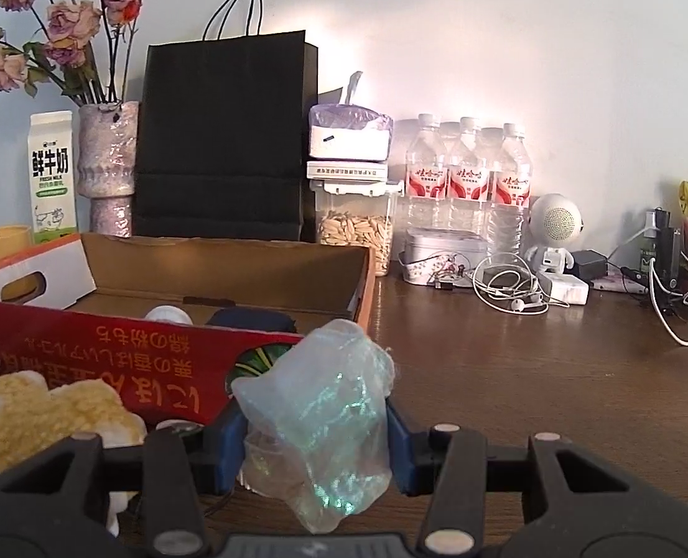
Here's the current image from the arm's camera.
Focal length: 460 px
**Question:** Please report the distance between the lens and the surface at (354, 269).
(1) 279 millimetres
(2) 443 millimetres
**Answer:** 2

**Question:** Please report the distance between the lens and the surface at (202, 184).
(1) 383 millimetres
(2) 998 millimetres
(3) 618 millimetres
(4) 1609 millimetres
**Answer:** 3

**Question:** Please report the distance between the lens and the surface at (673, 466).
(1) 137 millimetres
(2) 224 millimetres
**Answer:** 2

**Question:** Please report the distance between the lens and the surface at (494, 225).
(1) 657 millimetres
(2) 1212 millimetres
**Answer:** 1

**Question:** Please report the distance between the lens and the surface at (69, 425).
(1) 32 millimetres
(2) 145 millimetres
(3) 15 millimetres
(4) 68 millimetres
**Answer:** 2

**Question:** Please report the distance between the lens and the surface at (265, 15).
(1) 1406 millimetres
(2) 3050 millimetres
(3) 648 millimetres
**Answer:** 3

**Question:** What's the distance from my viewpoint to the surface at (622, 103)?
(1) 615 millimetres
(2) 948 millimetres
**Answer:** 1

